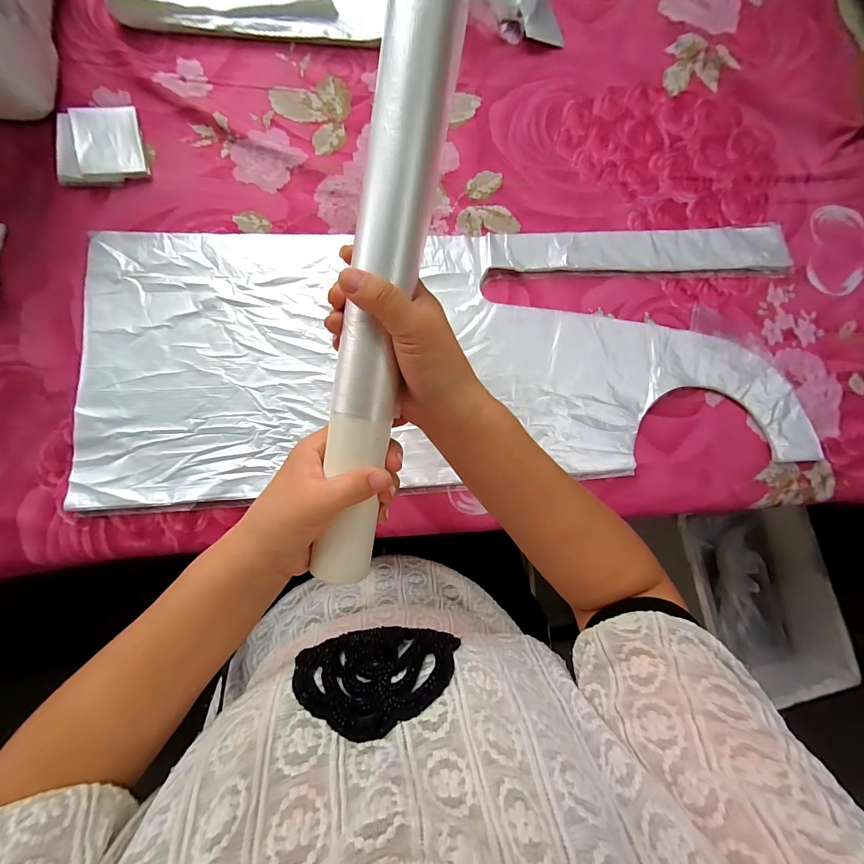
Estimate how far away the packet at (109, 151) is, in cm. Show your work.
Edges: (55, 146), (144, 146)
True size ≈ 9.9 cm
Apparent size = 144 - 55 = 89 px
Focal length ≈ 370 px
Depth = focal length * true size / apparent size = 370 * 9.9 / 89 = 41.2 cm
